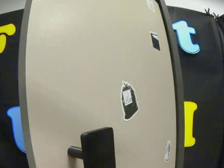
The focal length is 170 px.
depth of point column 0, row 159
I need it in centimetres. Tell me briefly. Point column 0, row 159 sits 68.4 cm from the camera.
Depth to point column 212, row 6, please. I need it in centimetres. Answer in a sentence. Point column 212, row 6 appears at a camera distance of 116.9 cm.
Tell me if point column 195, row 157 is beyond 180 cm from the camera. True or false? false
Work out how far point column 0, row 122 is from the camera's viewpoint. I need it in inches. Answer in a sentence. From where the picture was taken, point column 0, row 122 is about 29.4 in away.
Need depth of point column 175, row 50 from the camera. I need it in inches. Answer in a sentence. The estimated depth of point column 175, row 50 from the camera is 15.4 in.
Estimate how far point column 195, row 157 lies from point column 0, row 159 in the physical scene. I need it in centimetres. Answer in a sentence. The segment joining point column 0, row 159 and point column 195, row 157 has a length of 114.5 cm.
